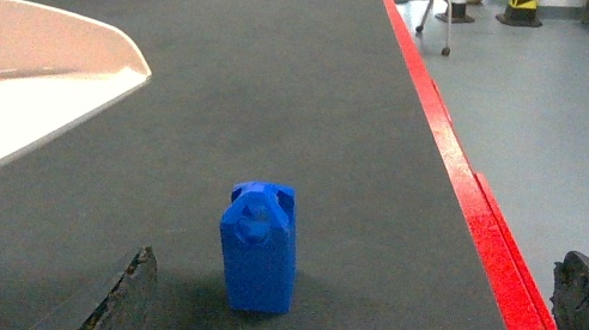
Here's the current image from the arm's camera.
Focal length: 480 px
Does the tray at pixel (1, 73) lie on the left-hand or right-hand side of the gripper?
Pretty sure it's left.
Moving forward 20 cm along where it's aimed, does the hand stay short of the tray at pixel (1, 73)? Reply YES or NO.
YES
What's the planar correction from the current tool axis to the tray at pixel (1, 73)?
The gripper should go 24.6 cm left and 6.5 cm down.
